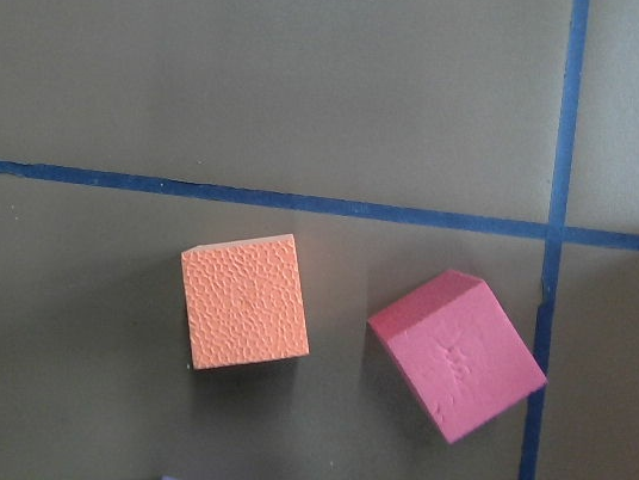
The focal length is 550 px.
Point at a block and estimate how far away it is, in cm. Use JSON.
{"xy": [466, 363], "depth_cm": 28.0}
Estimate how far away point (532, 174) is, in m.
0.339
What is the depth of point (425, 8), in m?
0.343
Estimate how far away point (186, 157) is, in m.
0.345
